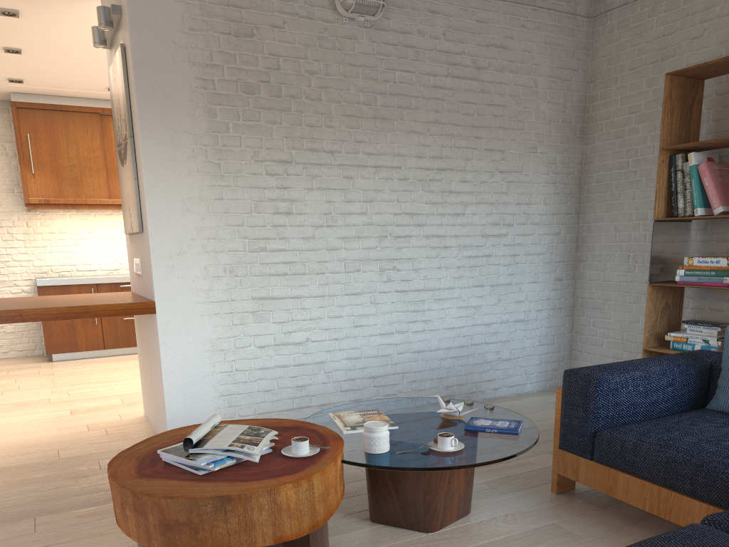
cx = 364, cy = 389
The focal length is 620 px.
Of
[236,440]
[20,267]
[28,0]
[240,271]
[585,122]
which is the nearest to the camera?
[236,440]

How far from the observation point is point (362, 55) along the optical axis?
12.7 ft

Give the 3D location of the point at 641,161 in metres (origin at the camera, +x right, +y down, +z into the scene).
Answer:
(1.97, -1.62, 4.42)

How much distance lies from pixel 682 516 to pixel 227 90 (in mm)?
3205

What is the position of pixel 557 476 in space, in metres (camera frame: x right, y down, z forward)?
(0.94, 0.43, 3.02)

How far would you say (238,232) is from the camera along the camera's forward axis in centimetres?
374

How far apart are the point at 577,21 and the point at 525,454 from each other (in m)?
3.31

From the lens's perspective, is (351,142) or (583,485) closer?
(583,485)

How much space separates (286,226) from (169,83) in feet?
3.28

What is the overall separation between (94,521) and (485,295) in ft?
10.2

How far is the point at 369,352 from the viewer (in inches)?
170

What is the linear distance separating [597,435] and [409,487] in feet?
2.89

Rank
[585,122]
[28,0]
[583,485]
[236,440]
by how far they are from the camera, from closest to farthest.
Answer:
[236,440]
[583,485]
[28,0]
[585,122]

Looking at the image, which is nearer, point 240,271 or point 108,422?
point 240,271

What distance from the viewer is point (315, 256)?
3995 mm

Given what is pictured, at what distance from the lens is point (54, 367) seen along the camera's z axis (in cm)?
664

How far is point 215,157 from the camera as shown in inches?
142

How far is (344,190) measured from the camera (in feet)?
13.1

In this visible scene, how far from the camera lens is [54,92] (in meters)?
6.46

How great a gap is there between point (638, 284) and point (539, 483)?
7.14ft

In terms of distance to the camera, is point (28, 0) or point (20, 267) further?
point (20, 267)

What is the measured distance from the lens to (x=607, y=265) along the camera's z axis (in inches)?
189

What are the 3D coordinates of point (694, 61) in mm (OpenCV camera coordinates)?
(2123, -2107, 3992)
